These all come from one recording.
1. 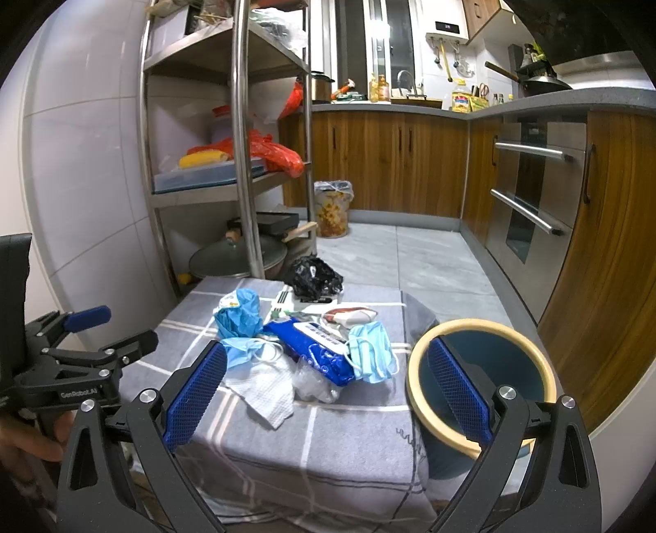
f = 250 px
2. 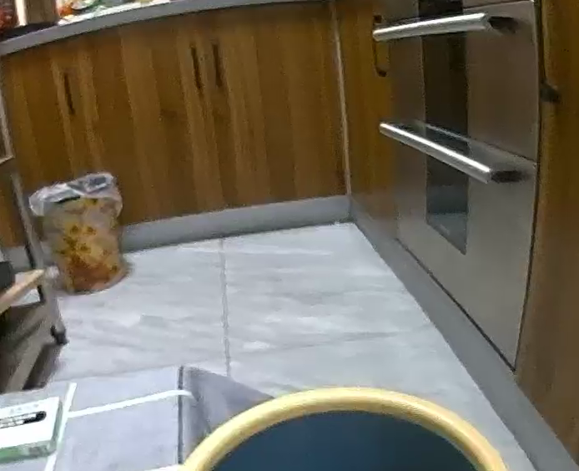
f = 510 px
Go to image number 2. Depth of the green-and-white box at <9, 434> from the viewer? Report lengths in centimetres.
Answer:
That's 44.4 cm.
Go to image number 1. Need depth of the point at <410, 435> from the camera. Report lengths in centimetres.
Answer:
Its depth is about 26.3 cm.
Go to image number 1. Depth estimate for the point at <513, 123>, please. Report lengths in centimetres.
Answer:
Around 66.1 cm.
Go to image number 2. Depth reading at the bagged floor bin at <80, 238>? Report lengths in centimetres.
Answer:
The bagged floor bin at <80, 238> sits about 134.5 cm away.
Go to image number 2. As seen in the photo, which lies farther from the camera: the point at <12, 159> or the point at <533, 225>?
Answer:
That would be the point at <12, 159>.
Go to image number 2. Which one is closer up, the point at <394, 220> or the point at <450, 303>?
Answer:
I'd say the point at <450, 303>.
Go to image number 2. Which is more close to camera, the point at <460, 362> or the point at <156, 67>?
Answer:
The closer one is the point at <460, 362>.
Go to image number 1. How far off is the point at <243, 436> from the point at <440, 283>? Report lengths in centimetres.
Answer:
It's about 96.8 cm.
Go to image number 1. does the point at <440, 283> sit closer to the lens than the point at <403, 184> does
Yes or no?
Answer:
Yes
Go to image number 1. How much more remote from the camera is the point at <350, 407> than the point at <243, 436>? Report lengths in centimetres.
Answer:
Looks like 4.6 cm.
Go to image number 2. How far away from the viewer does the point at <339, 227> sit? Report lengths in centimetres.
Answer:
About 172.8 cm.
